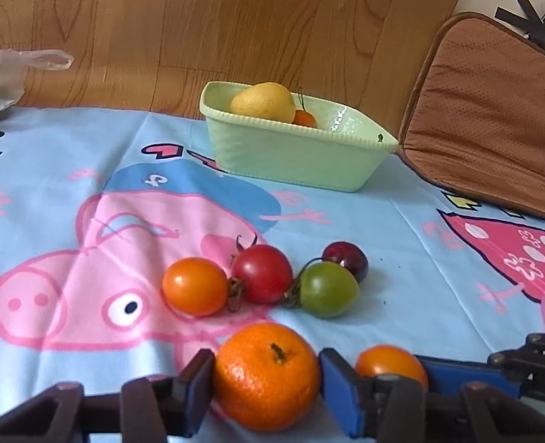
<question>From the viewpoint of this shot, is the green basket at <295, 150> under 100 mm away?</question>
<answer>No</answer>
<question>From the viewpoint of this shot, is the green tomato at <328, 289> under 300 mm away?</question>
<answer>Yes</answer>
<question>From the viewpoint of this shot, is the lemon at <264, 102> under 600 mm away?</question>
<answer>Yes</answer>
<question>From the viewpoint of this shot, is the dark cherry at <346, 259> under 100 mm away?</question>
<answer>No</answer>
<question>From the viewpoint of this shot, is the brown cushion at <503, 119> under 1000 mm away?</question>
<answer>Yes</answer>
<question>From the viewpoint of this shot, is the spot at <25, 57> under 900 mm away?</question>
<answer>Yes</answer>
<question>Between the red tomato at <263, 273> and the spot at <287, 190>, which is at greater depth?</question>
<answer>The spot at <287, 190></answer>
